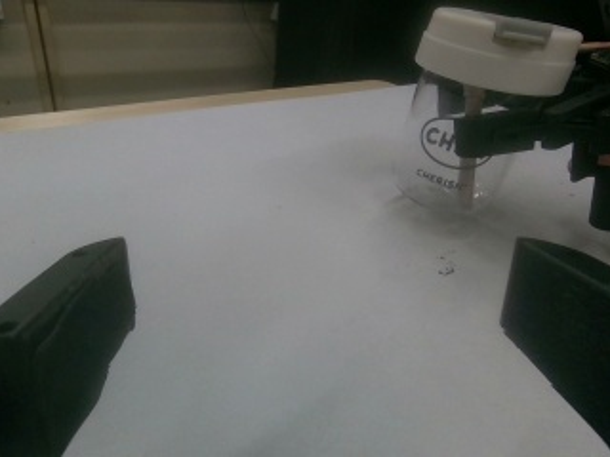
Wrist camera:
| the wide cream lid at <494, 52> depth (cm) | 22.3 |
| the spot at pixel <128, 391> depth (cm) | 15.4 |
| the spot at pixel <231, 71> depth (cm) | 167.7 |
